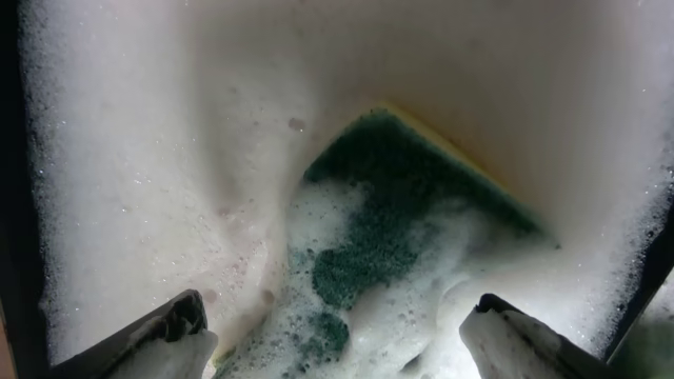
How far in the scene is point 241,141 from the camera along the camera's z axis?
4.59 inches

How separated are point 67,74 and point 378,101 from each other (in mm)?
95

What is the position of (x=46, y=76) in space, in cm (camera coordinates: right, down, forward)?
(-8.7, -3.4, 10.0)

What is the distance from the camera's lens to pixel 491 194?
0.120 meters

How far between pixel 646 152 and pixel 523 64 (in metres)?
0.046

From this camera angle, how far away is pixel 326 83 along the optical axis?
11.3 cm

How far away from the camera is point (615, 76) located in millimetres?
97

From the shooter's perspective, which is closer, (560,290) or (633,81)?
(633,81)

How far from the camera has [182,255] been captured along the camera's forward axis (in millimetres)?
122

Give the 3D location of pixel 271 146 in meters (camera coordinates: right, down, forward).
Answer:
(-0.023, -0.015, 0.117)

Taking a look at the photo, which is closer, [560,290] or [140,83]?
[140,83]

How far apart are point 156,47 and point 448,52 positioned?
0.089 meters

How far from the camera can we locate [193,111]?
4.56 inches

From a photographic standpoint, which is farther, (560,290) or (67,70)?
(560,290)

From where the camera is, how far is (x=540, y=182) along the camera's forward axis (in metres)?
0.125

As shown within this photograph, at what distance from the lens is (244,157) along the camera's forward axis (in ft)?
0.386

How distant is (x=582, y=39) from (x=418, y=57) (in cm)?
4.5
